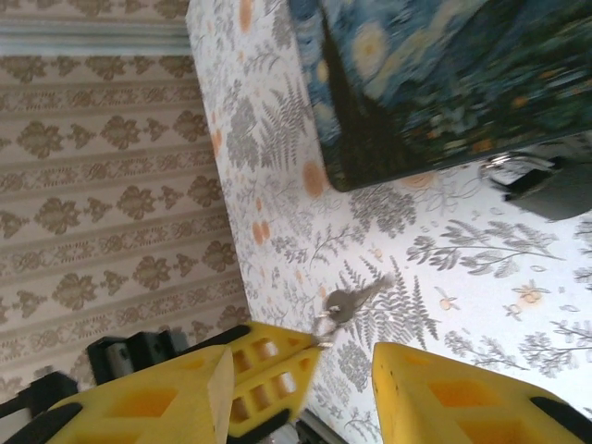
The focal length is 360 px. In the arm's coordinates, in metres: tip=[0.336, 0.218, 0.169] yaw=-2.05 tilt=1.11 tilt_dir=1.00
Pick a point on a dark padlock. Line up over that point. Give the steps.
Dark padlock: pixel (556, 190)
Where the gripper would land: right of the picture
Gap right in the picture ≈ -0.016 m
Gap up in the picture ≈ 0.023 m
Picture right, in the arm's axes = (cos(yaw), sin(yaw)) = (cos(-2.05), sin(-2.05)) = (-0.461, -0.887)
Picture up, in the arm's axes = (-sin(yaw), cos(yaw)) = (0.887, -0.461)
Move = gap right · picture right + gap up · picture up = -0.016 · (-0.461, -0.887) + 0.023 · (0.887, -0.461) = (0.028, 0.004) m
Goal = tip + move = (0.336, 0.218) + (0.028, 0.004) = (0.364, 0.222) m
Distance to move = √(0.028² + 0.004²) = 0.028 m
Lined up before moving (within 0.02 m)? 0.028 ≥ 0.02, so no
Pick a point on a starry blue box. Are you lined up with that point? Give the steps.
Starry blue box: pixel (416, 83)
Where the gripper would land: right of the picture
Gap right in the picture ≈ -0.049 m
Gap up in the picture ≈ 0.066 m
Picture right, in the arm's axes = (cos(yaw), sin(yaw)) = (cos(-2.05), sin(-2.05)) = (-0.461, -0.887)
Picture up, in the arm's axes = (-sin(yaw), cos(yaw)) = (0.887, -0.461)
Move = gap right · picture right + gap up · picture up = -0.049 · (-0.461, -0.887) + 0.066 · (0.887, -0.461) = (0.081, 0.013) m
Goal = tip + move = (0.336, 0.218) + (0.081, 0.013) = (0.417, 0.231) m
Distance to move = √(0.081² + 0.013²) = 0.082 m
Lined up (within 0.02 m)? 0.082 ≥ 0.02, so no
